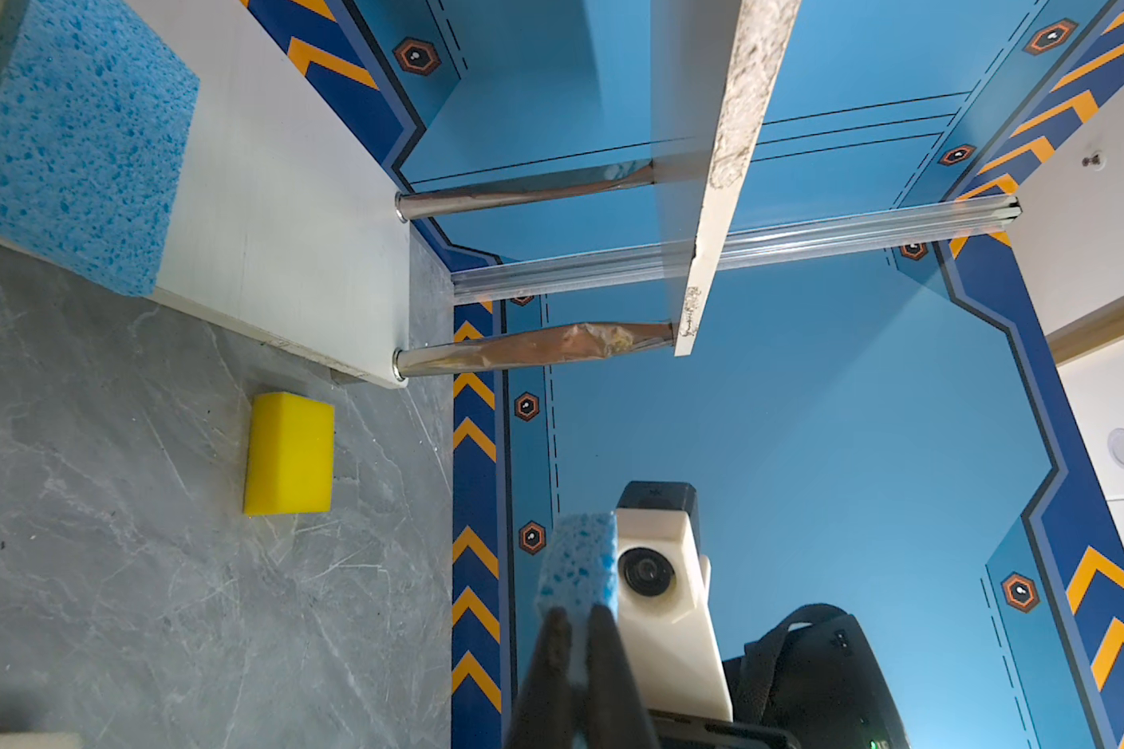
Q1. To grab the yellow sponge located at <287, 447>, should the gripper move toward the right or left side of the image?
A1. Left

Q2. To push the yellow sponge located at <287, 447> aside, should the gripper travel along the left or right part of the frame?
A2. Left

